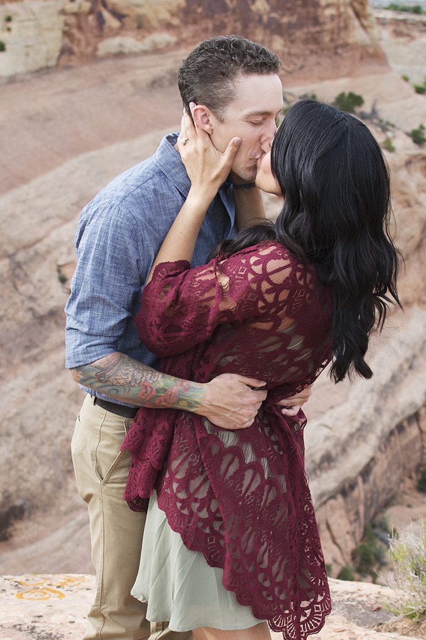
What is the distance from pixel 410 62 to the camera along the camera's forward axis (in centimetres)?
3524

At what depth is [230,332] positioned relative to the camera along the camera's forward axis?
262cm

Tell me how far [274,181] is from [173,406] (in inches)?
28.2

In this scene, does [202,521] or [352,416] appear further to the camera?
[352,416]

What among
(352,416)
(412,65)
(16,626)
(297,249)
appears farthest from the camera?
(412,65)

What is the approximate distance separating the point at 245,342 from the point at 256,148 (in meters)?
0.63

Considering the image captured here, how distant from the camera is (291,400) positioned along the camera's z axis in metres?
2.82

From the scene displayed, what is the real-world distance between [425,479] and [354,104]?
908 cm

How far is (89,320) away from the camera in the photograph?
8.97ft

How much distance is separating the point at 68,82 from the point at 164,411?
16.5 m

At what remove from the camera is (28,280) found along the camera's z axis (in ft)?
46.8

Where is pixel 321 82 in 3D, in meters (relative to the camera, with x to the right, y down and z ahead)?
(2.67, -5.83, 22.22)

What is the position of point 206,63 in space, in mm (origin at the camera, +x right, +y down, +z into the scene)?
(-19, -786, 2789)

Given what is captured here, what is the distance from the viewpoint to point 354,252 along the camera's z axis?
98.1 inches

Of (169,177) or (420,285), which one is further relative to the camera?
(420,285)

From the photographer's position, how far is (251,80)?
277 cm

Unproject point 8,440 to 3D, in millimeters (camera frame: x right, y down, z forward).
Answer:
(-2888, 1713, 12578)

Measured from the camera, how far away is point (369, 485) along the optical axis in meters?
16.0

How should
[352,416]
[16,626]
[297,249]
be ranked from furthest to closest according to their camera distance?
[352,416]
[16,626]
[297,249]

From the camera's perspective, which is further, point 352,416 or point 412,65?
point 412,65

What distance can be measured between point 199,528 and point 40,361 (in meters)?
11.4

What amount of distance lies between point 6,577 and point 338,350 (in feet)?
17.2

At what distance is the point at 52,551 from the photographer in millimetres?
11970
